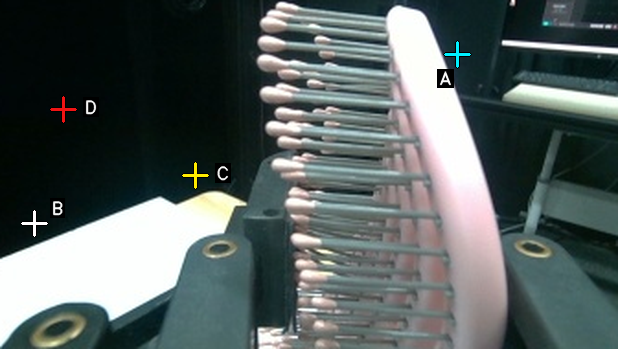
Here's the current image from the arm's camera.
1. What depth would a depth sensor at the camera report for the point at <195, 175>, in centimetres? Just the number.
147.1
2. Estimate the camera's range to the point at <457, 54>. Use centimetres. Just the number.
155.1
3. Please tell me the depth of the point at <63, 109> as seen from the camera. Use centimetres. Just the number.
107.3
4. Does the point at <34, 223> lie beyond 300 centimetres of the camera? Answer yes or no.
no
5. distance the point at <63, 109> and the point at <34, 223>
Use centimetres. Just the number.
32.5
